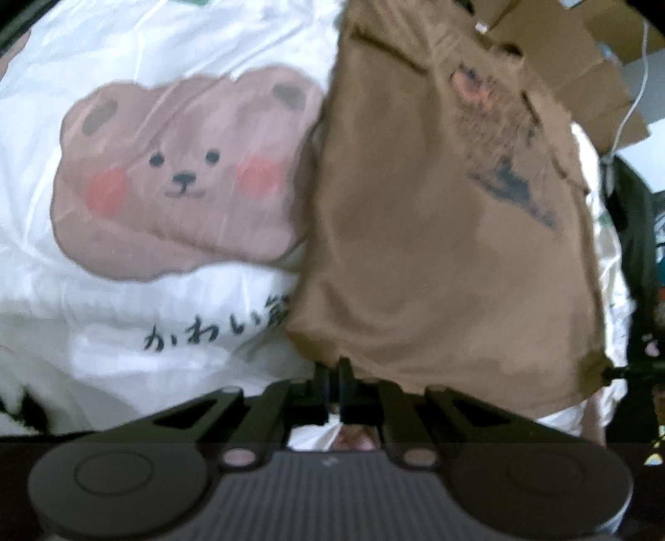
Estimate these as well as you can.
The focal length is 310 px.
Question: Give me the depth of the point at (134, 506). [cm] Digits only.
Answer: 4

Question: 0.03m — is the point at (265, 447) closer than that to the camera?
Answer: No

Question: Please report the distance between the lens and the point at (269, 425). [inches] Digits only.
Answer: 3

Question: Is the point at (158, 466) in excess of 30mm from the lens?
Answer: Yes

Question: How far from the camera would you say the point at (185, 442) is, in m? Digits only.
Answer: 0.06

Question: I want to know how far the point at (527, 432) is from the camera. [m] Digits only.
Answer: 0.06

